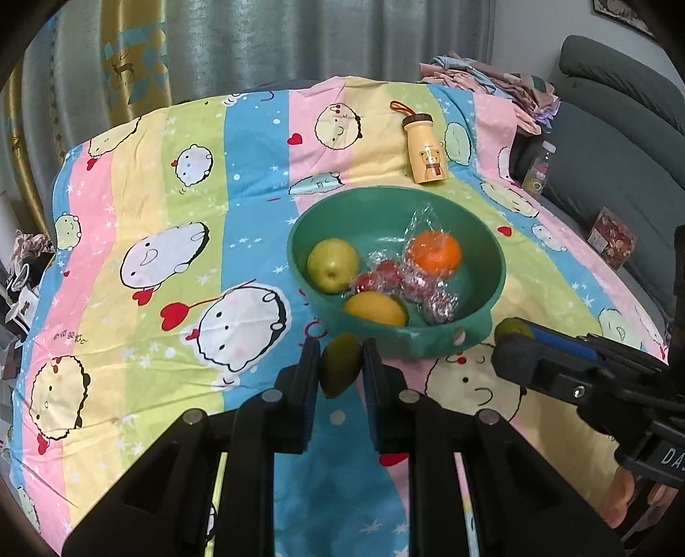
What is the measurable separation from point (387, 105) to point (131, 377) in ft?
2.013

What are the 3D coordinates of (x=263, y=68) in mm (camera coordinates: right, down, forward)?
(-259, -684, 613)

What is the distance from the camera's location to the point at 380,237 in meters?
0.330

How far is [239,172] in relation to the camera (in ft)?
1.399

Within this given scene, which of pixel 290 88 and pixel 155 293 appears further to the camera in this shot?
pixel 290 88

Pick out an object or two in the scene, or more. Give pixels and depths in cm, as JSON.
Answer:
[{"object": "yellow bottle", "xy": [424, 149], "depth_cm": 43.2}, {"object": "pear", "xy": [332, 265], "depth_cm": 25.4}, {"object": "lemon", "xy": [374, 308], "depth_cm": 21.5}, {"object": "cartoon-print cloth", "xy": [141, 206], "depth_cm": 37.4}, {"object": "green bowl", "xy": [484, 317], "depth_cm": 17.0}]

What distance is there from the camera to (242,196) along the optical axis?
0.449 meters

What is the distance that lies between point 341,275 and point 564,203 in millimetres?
697

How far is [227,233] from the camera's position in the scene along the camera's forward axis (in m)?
0.366

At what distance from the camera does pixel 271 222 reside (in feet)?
1.259

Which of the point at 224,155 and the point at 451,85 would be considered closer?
the point at 224,155

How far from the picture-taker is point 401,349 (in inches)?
6.67

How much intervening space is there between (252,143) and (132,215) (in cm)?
27.2

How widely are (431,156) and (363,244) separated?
0.255 metres

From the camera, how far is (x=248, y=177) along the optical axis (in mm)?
436

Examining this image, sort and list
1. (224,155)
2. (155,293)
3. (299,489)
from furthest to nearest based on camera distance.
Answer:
(224,155)
(155,293)
(299,489)

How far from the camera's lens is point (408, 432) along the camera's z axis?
0.068 metres

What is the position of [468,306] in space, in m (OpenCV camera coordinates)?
(0.123, 0.026, 0.238)
